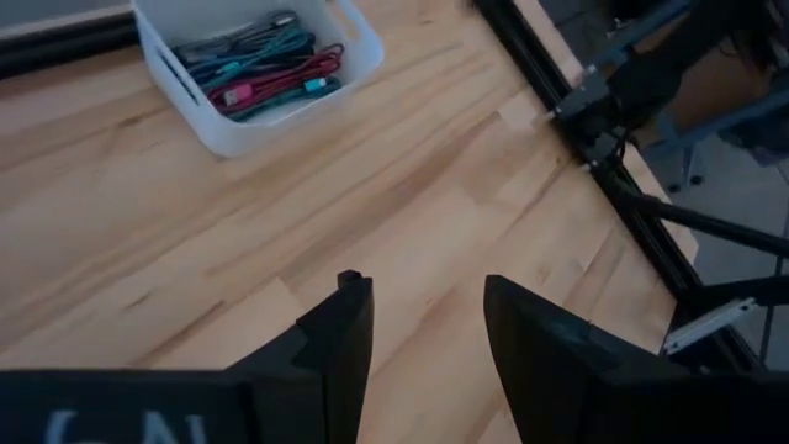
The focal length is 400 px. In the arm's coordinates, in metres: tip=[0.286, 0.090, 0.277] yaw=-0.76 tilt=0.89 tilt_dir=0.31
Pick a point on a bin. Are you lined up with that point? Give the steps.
Bin: at (253, 62)
Where the gripper would land if it went straight down: (241, 363)
Offset right in the picture ~ -0.036 m, after correcting for the viewing angle (in raw pixels, the point is right of the landing spot)
Offset up in the picture ~ 0.273 m
Picture right, in the arm's axes = (cos(yaw), sin(yaw)) = (cos(-0.76), sin(-0.76)) = (0.725, -0.689)
Picture up, in the arm's axes = (-sin(yaw), cos(yaw)) = (0.689, 0.725)
Move = offset right * picture right + offset up * picture up = -0.036 * (0.725, -0.689) + 0.273 * (0.689, 0.725) = (0.162, 0.223) m
Goal = tip + move = (0.286, 0.090) + (0.162, 0.223) = (0.448, 0.313) m
Distance to move = sqrt(0.162**2 + 0.223**2) = 0.276 m
Lined up (within 0.02 m)? 0.276 >= 0.02, so no
